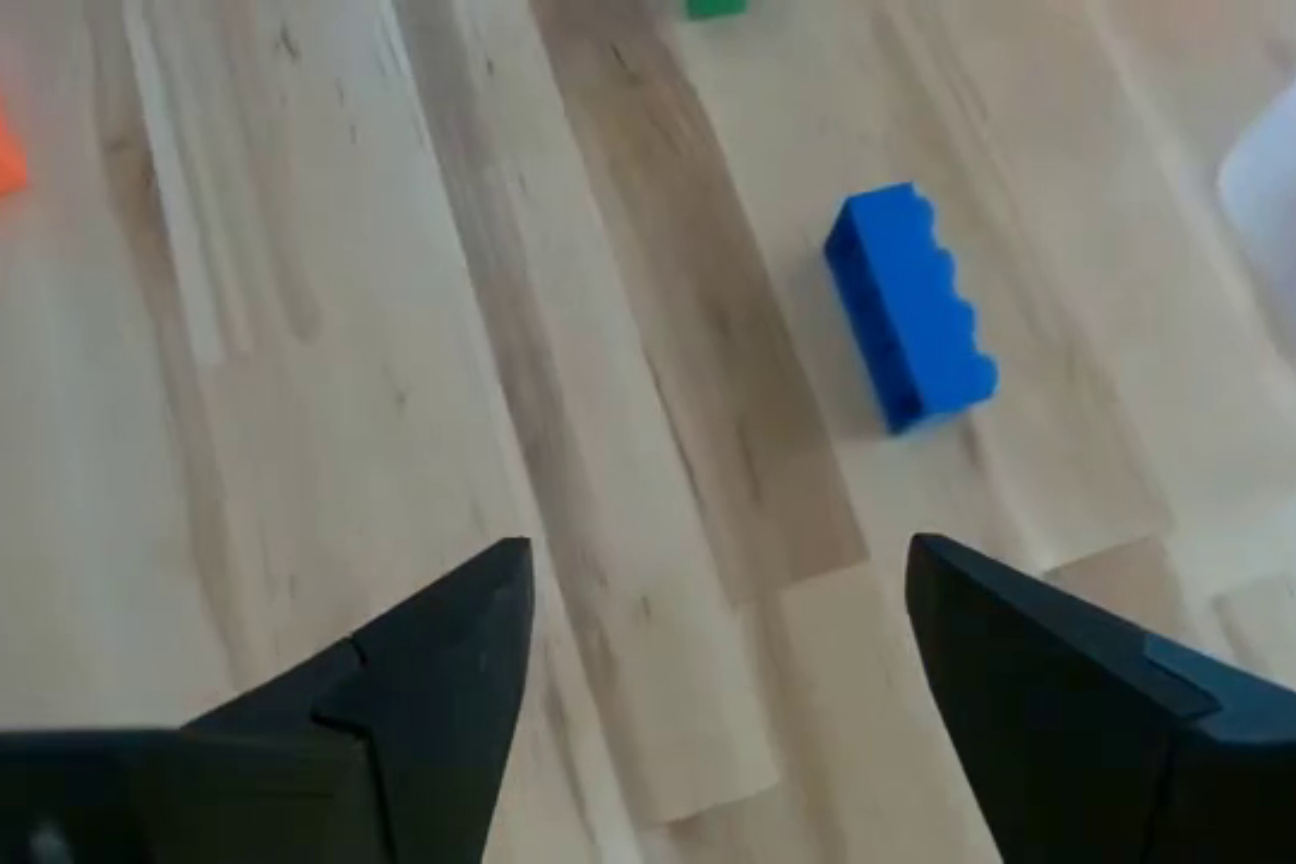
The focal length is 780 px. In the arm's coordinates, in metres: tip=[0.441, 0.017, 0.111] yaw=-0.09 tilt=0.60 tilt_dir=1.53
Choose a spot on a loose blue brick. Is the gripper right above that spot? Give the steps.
Loose blue brick: at (910, 315)
Going straight down, the gripper lands at: (709, 596)
Offset right in the image ~ 0.054 m
Offset up in the image ~ 0.072 m
Image right, in the arm's axes = (cos(yaw), sin(yaw)) = (cos(-0.09), sin(-0.09)) = (0.996, -0.090)
Image up, in the arm's axes = (-sin(yaw), cos(yaw)) = (0.090, 0.996)
Move = offset right * image right + offset up * image up = 0.054 * (0.996, -0.090) + 0.072 * (0.090, 0.996) = (0.060, 0.067) m
Goal = tip + move = (0.441, 0.017) + (0.060, 0.067) = (0.501, 0.084) m
Distance to move = sqrt(0.060**2 + 0.067**2) = 0.090 m
Lined up (within 0.02 m)? 0.090 >= 0.02, so no
